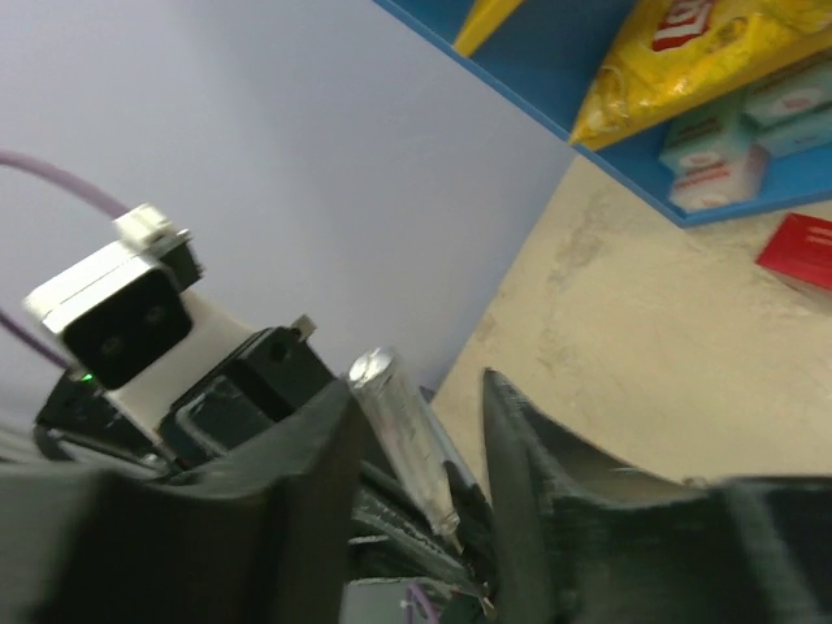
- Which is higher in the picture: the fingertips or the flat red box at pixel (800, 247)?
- the flat red box at pixel (800, 247)
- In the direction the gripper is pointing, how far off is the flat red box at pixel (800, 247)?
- 15.7 cm
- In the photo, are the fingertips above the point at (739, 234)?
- no
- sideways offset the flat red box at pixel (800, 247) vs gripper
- 23.7 cm to the right
